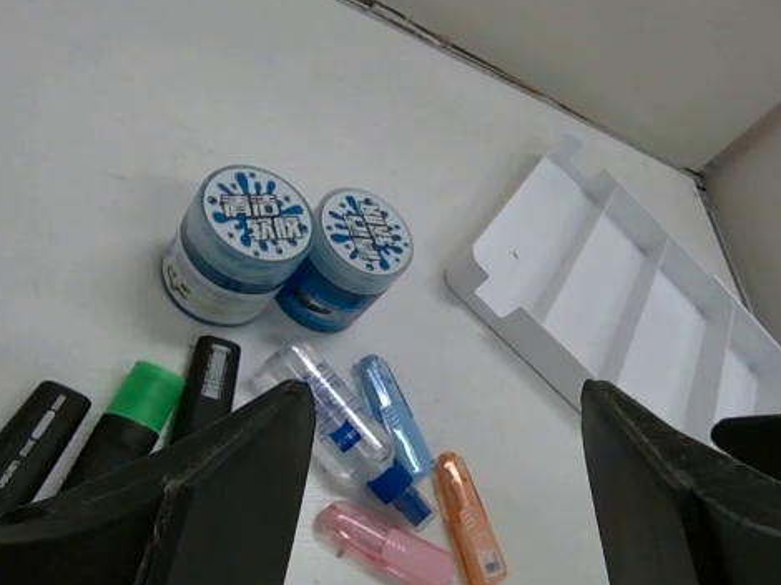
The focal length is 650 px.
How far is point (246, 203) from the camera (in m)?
0.341
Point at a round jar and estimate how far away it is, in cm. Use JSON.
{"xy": [243, 236], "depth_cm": 33.0}
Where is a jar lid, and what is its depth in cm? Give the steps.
Location: (364, 245)
Endpoints: (316, 212), (403, 270)
Span in pixels = sqrt((403 - 316)^2 + (270 - 212)^2) = 105 px
True span: about 6.0 cm
Distance = focal length * true span / span in pixels = 650 * 6.0 / 105 = 37.1 cm
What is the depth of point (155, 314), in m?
0.355
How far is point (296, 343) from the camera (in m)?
0.372
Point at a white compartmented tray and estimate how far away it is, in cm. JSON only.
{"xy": [572, 275], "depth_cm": 61.3}
